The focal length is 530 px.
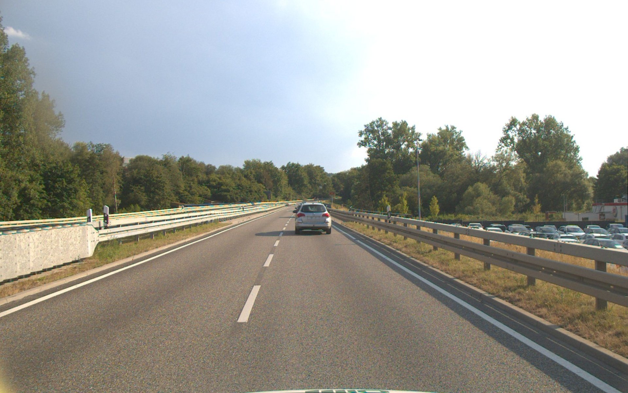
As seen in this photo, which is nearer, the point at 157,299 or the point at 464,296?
the point at 157,299

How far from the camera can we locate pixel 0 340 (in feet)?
19.3

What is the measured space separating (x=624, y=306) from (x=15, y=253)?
30.7ft

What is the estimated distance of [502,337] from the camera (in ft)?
20.5

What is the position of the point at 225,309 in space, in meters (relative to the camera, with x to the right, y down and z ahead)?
(-1.36, 1.61, 7.69)

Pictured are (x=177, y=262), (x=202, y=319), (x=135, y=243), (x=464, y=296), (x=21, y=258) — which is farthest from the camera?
(x=135, y=243)

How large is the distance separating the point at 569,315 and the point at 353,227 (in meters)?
28.0

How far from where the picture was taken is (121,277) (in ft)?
36.3

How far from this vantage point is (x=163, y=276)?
11.5 m

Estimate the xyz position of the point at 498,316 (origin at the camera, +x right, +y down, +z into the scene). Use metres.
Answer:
(2.51, 1.64, 7.38)

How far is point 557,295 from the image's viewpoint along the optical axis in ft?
25.8

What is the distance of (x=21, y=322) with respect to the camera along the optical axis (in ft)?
22.2

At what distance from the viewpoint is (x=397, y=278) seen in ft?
37.4

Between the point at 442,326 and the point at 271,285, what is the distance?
4239mm

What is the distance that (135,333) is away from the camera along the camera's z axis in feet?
20.6

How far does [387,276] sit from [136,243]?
1074cm

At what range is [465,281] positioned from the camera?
1024 cm

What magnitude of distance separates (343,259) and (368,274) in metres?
3.67

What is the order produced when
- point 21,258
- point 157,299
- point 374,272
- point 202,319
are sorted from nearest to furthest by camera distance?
point 202,319 < point 157,299 < point 21,258 < point 374,272

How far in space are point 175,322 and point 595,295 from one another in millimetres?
5210

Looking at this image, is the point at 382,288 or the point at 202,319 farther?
the point at 382,288

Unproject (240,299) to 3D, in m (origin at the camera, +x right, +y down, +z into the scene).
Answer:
(-1.27, 1.64, 8.61)
